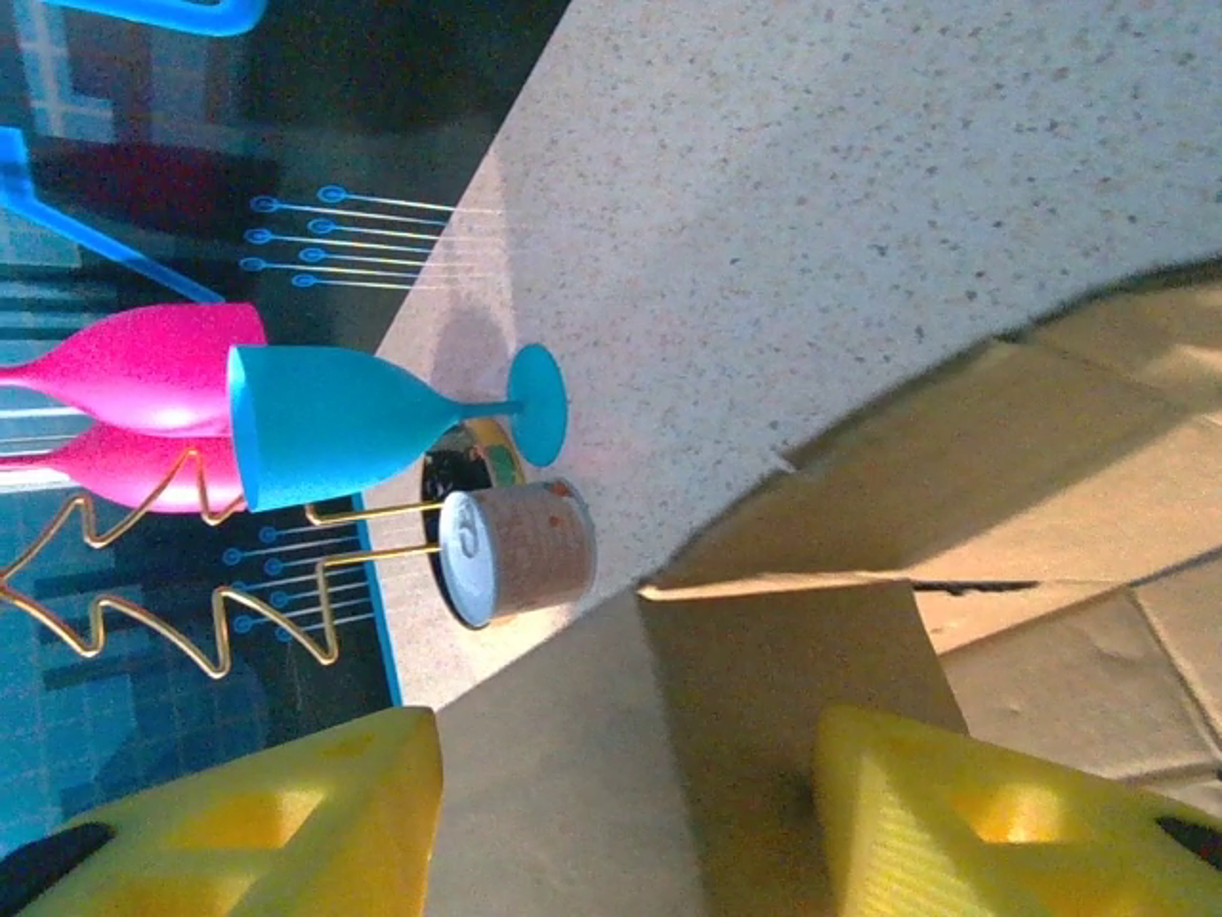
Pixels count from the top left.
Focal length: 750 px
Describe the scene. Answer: A gripper with two yellow fingers is over a pale speckled surface with brown cardboard on it. A goblet, a can and a zigzag gold wire object are on the left, next to a dark reflective panel. The panel has blue markings and shows reflections.
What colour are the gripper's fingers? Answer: The gripper's fingers are yellow.
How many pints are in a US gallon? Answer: 8 US pints
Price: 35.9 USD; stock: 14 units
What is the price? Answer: The price is 35.9 USD.
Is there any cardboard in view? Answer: Yes, there is brown cardboard on the right side of the photo.
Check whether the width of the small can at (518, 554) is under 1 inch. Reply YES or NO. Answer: NO
